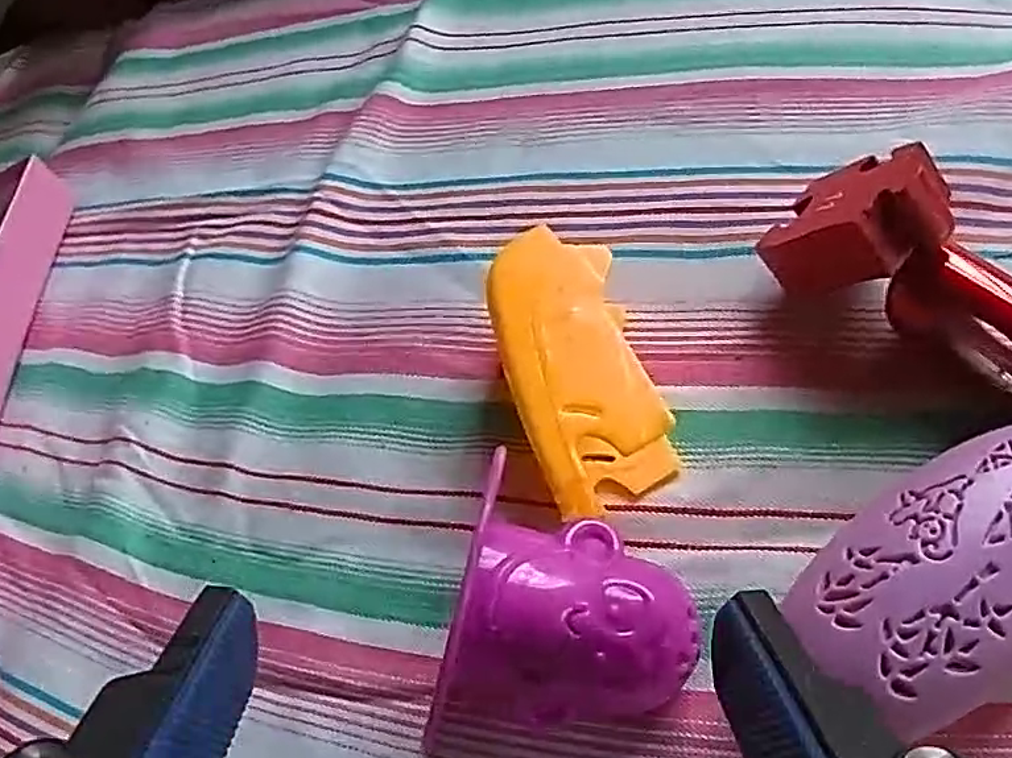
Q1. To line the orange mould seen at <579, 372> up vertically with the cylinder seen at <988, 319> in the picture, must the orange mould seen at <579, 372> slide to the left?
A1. no

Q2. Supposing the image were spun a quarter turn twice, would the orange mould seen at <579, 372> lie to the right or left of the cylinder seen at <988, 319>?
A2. right

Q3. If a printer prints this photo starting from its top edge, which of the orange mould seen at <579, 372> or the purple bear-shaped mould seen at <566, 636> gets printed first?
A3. the orange mould

